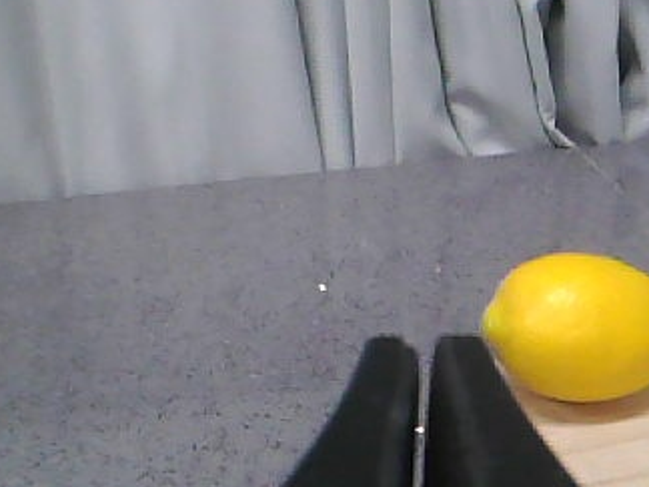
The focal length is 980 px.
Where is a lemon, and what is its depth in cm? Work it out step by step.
Position in the image: (581, 327)
Edges: (548, 395), (616, 259)
Size in the image = √((616 − 548)² + (395 − 259)²) = 152 px
Actual size ≈ 6.5 cm
Depth = focal length × actual size ÷ size in the image = 980 × 6.5 ÷ 152 = 41.9 cm
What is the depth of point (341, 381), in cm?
49.4
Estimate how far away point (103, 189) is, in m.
0.758
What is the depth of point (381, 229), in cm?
66.8
